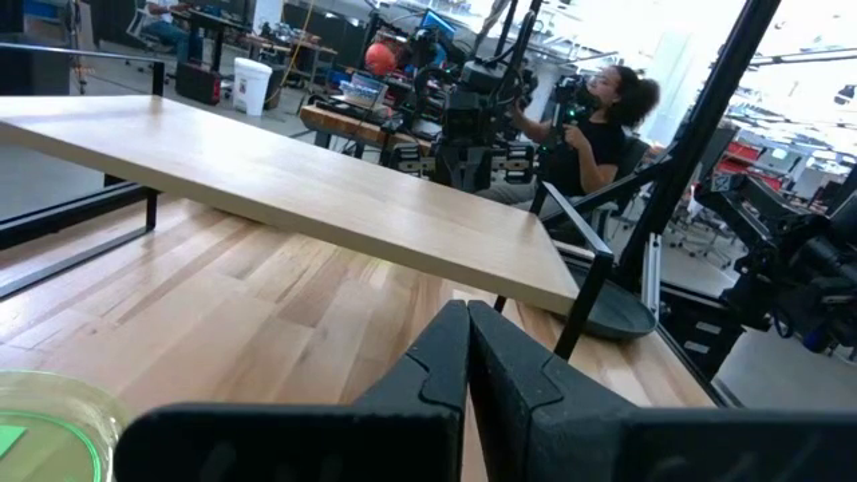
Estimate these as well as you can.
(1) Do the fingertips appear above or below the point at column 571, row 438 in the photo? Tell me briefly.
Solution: The fingertips appear above the point at column 571, row 438 in the photo.
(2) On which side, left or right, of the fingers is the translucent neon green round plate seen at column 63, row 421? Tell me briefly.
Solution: Should be left.
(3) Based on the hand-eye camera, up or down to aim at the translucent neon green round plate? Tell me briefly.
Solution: In the picture, down.
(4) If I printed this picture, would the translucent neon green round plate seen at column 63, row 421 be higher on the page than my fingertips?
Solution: No.
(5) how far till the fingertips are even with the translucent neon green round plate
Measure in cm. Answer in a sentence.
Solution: I'd say 10.6 cm.
